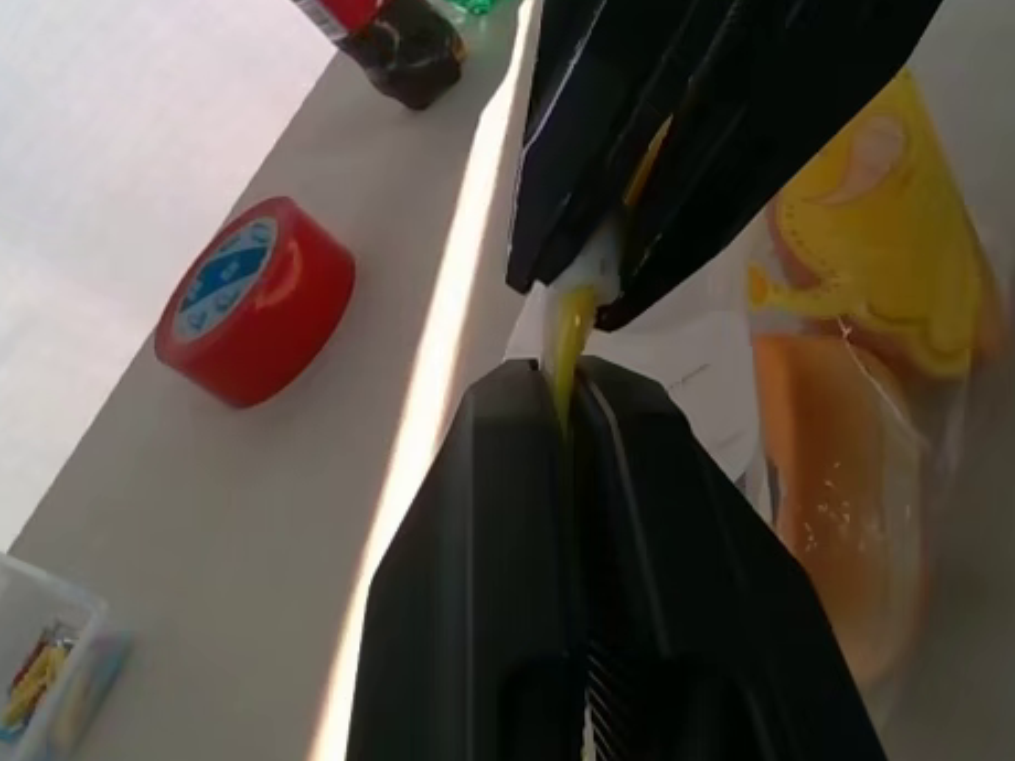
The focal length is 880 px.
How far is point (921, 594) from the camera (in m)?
0.19
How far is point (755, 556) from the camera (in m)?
0.07
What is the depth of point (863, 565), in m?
0.17
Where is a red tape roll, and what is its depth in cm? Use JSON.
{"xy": [257, 309], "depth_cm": 43.6}
